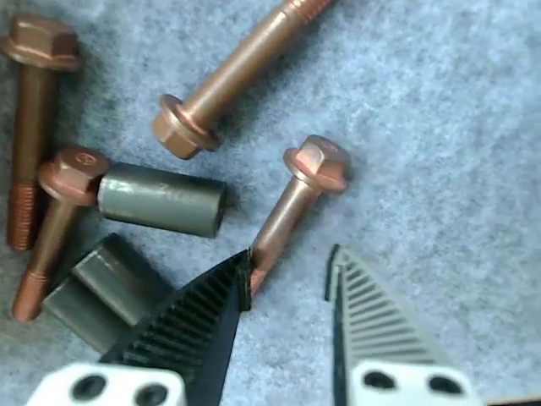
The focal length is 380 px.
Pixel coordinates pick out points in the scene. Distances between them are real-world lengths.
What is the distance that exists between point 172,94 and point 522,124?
9.8 cm

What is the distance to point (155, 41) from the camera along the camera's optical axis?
0.337 feet

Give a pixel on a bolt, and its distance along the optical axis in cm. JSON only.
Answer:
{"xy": [295, 194], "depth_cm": 10.7}

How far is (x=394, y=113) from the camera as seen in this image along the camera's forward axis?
0.107 m

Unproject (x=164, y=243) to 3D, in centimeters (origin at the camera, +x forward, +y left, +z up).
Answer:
(12.7, 3.5, -1.4)

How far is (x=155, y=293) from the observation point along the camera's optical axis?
4.88 inches

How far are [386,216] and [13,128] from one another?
0.384 ft

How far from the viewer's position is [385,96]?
0.105 m

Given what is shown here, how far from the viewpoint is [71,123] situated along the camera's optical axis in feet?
0.372

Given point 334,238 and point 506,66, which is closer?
point 506,66

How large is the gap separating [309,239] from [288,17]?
0.065 meters

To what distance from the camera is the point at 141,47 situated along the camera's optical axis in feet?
0.340

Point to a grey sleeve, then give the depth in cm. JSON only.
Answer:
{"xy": [160, 198], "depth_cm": 10.5}

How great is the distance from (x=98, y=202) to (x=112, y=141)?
0.78 inches

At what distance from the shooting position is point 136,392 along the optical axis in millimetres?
69

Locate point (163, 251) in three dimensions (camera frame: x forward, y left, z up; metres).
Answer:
(0.129, 0.036, -0.017)

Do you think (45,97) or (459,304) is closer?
(45,97)

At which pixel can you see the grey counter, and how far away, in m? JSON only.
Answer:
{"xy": [439, 127], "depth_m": 0.107}

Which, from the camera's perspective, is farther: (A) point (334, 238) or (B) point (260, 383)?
(B) point (260, 383)

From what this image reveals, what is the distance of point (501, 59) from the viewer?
0.327 ft
